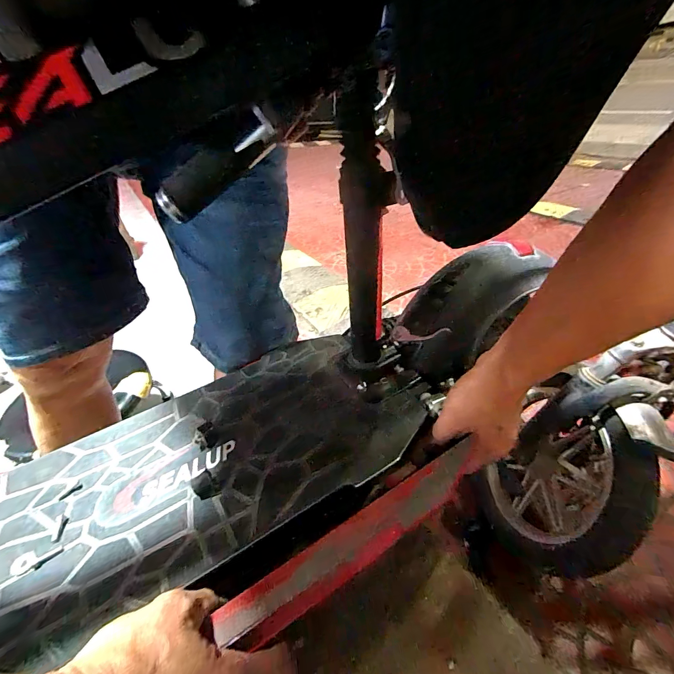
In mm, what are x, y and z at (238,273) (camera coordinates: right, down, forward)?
(-122, -78, 434)

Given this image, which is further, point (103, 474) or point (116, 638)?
point (103, 474)

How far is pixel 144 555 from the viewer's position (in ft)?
0.93

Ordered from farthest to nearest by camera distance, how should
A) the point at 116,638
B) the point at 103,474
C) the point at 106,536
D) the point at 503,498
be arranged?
the point at 503,498, the point at 103,474, the point at 106,536, the point at 116,638

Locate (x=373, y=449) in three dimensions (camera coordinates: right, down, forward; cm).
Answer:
(3.5, 10.9, 34.1)

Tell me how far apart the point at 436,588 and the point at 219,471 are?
0.728ft

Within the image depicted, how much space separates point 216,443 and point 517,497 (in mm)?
583

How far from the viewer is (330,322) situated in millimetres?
1324

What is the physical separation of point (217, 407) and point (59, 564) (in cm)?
17.9

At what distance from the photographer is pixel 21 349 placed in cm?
41.5

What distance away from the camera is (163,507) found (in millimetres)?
311

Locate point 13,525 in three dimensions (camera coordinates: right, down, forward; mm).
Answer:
(-285, 166, 310)

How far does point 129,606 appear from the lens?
9.89 inches

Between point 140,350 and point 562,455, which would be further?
point 140,350

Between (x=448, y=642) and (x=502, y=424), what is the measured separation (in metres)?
0.18

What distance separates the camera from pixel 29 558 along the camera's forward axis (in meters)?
0.29

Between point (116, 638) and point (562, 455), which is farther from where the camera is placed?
point (562, 455)

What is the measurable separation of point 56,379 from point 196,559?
33.5 centimetres

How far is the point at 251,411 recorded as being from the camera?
0.39 meters

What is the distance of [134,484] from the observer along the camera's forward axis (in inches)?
13.03

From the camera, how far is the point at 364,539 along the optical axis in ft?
0.93

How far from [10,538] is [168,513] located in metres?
0.14

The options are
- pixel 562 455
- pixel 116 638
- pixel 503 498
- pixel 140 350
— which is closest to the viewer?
pixel 116 638
